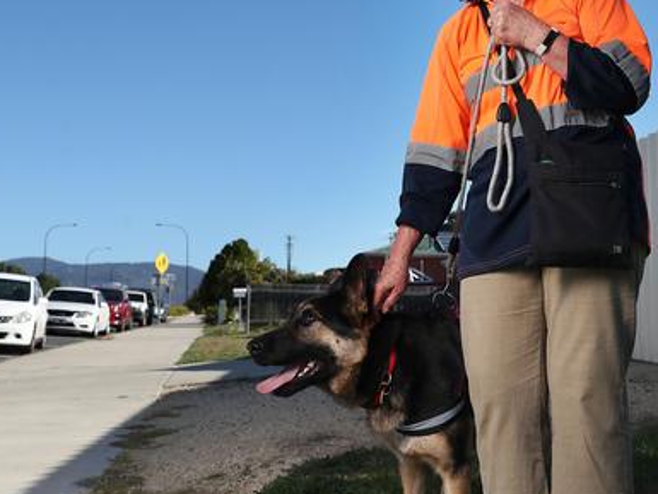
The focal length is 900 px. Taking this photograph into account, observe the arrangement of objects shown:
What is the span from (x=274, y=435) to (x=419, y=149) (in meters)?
4.39

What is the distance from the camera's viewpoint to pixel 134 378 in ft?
41.2

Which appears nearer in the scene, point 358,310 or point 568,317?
point 568,317

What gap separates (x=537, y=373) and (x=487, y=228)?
0.43 metres

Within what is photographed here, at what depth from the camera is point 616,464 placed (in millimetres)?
2353

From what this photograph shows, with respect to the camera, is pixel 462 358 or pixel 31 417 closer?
pixel 462 358

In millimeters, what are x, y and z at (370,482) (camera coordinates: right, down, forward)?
(201, 1145, 4383)

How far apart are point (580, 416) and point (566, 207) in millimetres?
558

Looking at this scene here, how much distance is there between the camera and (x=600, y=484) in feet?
7.64

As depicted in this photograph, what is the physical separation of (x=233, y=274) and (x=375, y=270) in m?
53.3

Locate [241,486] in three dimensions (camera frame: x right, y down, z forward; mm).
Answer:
(-477, 1322, 5043)

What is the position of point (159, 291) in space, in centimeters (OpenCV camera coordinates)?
(-980, 258, 5336)

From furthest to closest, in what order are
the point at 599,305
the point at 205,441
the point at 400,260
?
the point at 205,441
the point at 400,260
the point at 599,305

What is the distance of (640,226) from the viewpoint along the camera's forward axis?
237 centimetres

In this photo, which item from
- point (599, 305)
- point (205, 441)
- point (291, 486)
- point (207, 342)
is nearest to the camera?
point (599, 305)

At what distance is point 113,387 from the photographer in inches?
447

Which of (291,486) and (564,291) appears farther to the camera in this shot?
(291,486)

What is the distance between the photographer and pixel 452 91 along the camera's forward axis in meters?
2.71

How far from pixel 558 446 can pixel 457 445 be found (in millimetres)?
504

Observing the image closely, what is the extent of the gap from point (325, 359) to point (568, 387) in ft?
3.26

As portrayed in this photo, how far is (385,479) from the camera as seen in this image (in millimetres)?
4393

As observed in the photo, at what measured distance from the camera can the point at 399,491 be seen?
13.4ft

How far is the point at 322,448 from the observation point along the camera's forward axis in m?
5.96
